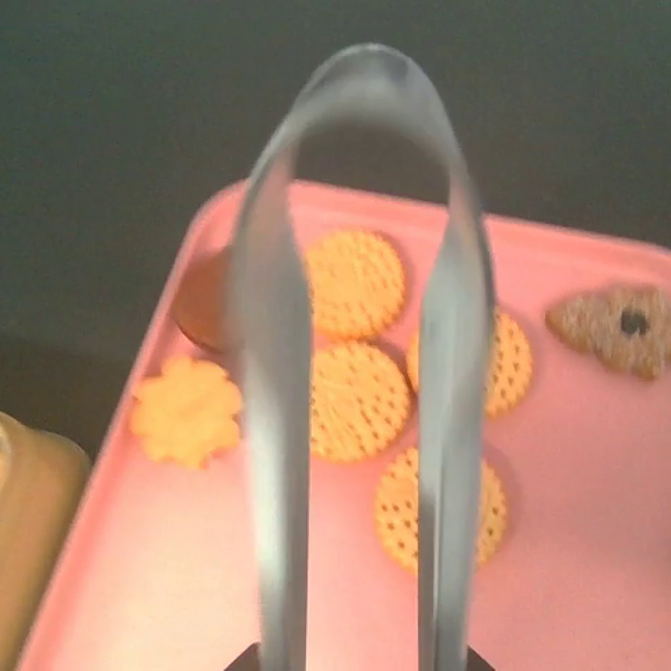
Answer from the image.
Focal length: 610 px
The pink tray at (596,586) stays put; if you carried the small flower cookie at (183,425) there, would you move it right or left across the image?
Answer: Right.
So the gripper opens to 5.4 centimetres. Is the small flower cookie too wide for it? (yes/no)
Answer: No.
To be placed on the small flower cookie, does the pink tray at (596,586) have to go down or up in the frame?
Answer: Up.
